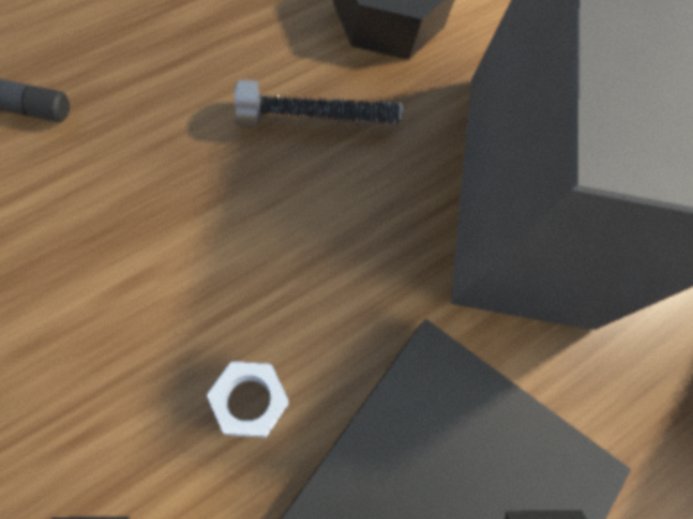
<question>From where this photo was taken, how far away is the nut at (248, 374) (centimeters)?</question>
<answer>15.4 cm</answer>
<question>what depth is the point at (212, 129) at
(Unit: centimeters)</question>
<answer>19.2 cm</answer>
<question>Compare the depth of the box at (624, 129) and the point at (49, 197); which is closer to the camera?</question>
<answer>The box at (624, 129)</answer>
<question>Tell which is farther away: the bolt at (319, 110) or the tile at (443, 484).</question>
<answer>The bolt</answer>
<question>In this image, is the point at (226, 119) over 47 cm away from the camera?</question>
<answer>No</answer>
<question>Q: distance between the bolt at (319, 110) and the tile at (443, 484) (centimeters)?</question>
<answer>12.2 cm</answer>
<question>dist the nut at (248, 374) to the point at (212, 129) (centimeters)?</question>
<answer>8.8 cm</answer>
